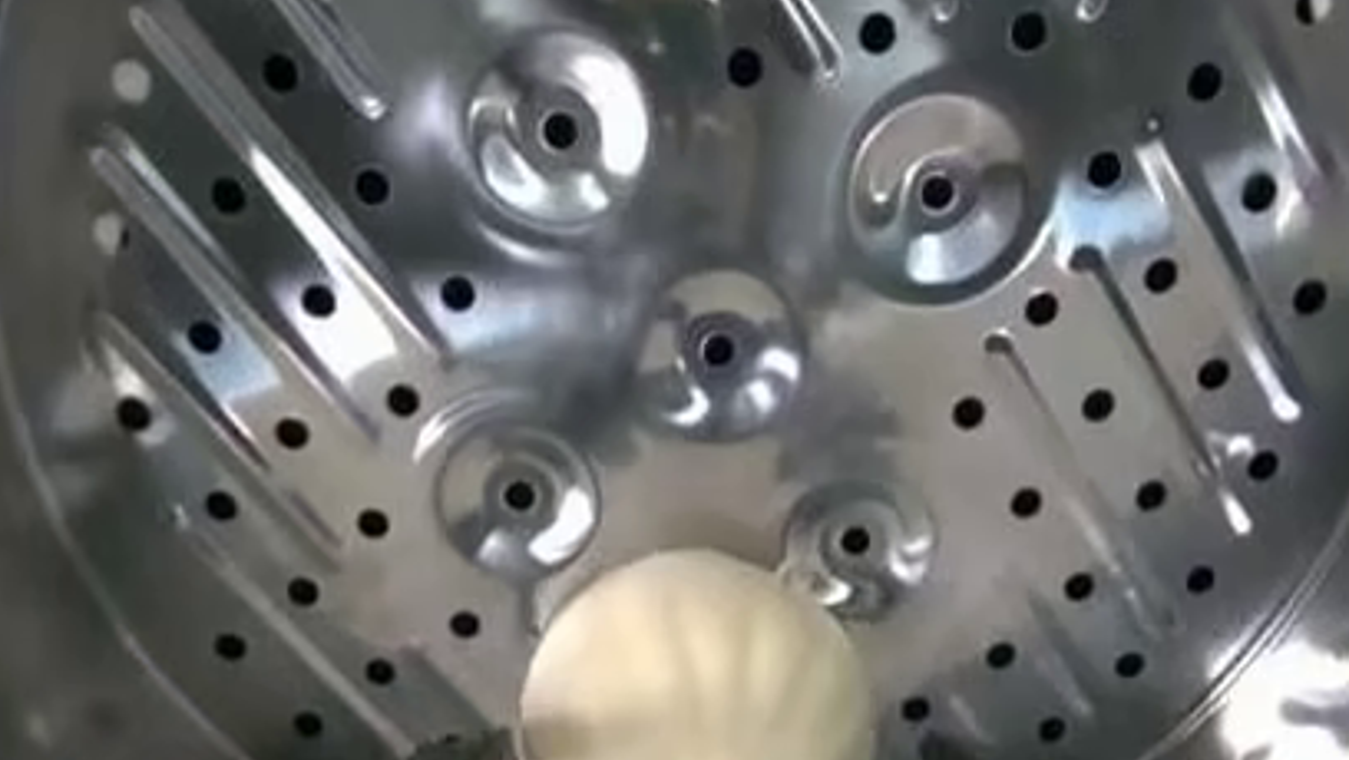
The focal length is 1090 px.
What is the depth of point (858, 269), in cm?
21.5
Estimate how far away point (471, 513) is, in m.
0.232
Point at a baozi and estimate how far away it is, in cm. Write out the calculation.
Position in the image: (692, 708)
Edges: (520, 702), (871, 702)
Apparent span = 871 - 520 = 351 px
Actual span ≈ 7.9 cm
Depth = focal length · actual span / apparent span = 1090 · 7.9 / 351 = 24.5 cm
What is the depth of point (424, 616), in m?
0.241
